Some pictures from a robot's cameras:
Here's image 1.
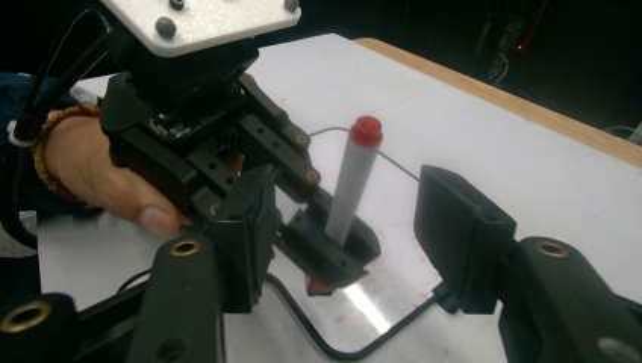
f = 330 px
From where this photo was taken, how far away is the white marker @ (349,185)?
From the lens, the white marker @ (349,185) is about 11.9 cm away.
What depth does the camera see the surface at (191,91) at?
The estimated depth of the surface at (191,91) from the camera is 12.7 cm.
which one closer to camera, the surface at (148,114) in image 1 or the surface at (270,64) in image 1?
Between the surface at (270,64) in image 1 and the surface at (148,114) in image 1, the nearer to the camera turns out to be the surface at (148,114) in image 1.
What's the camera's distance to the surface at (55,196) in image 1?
The estimated depth of the surface at (55,196) in image 1 from the camera is 22.3 cm.
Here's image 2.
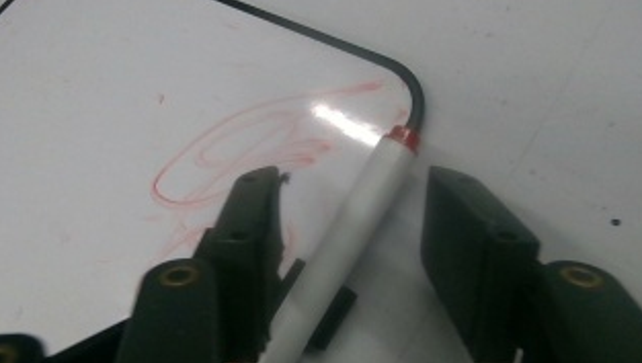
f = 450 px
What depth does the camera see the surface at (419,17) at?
From the lens, the surface at (419,17) is about 15.0 cm away.
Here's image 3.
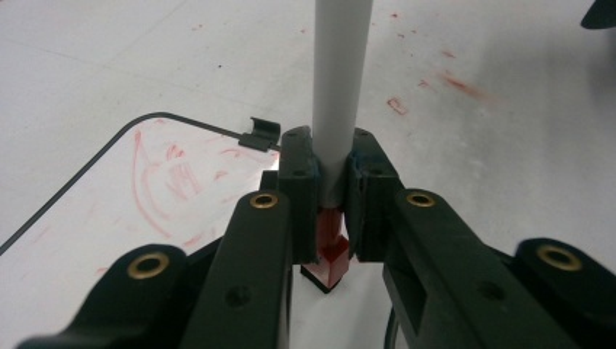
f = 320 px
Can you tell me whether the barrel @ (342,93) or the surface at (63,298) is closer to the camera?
Between the barrel @ (342,93) and the surface at (63,298), the one closer to the camera is the barrel @ (342,93).
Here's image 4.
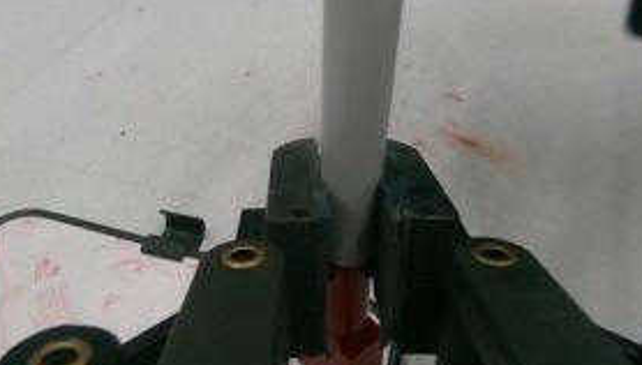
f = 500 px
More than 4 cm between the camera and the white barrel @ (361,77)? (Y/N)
Y
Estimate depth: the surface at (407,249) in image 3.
The camera's distance to the surface at (407,249) in image 3 comes out to 7.3 cm.
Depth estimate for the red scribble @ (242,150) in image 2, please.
Judging by eye, the red scribble @ (242,150) in image 2 is 14.3 cm from the camera.
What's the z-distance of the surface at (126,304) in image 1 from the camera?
The camera's distance to the surface at (126,304) in image 1 comes out to 6.8 cm.
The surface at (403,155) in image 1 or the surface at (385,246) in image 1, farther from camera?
Measured from the camera, the farther of the surface at (403,155) in image 1 and the surface at (385,246) in image 1 is the surface at (403,155) in image 1.
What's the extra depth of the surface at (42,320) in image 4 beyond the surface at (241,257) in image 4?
The depth of the surface at (42,320) in image 4 exceeds that of the surface at (241,257) in image 4 by 15.7 cm.
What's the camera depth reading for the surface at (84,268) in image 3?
The distance between the lens and the surface at (84,268) in image 3 is 13.1 cm.
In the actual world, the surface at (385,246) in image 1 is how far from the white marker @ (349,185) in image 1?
Measured in 3D, the distance from the surface at (385,246) in image 1 to the white marker @ (349,185) in image 1 is 13.8 cm.
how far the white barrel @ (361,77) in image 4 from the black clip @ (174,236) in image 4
The segment joining the white barrel @ (361,77) in image 4 and the black clip @ (174,236) in image 4 has a length of 21.2 cm.
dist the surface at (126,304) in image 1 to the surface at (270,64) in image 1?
The actual distance between the surface at (126,304) in image 1 and the surface at (270,64) in image 1 is close to 48.6 cm.
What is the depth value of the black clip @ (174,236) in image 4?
The black clip @ (174,236) in image 4 appears at a camera distance of 27.4 cm.
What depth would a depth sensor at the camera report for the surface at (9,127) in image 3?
The camera sees the surface at (9,127) in image 3 at a depth of 17.5 cm.
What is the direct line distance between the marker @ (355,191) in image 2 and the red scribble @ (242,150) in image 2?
Measured in 3D, the distance from the marker @ (355,191) in image 2 to the red scribble @ (242,150) in image 2 is 4.2 cm.
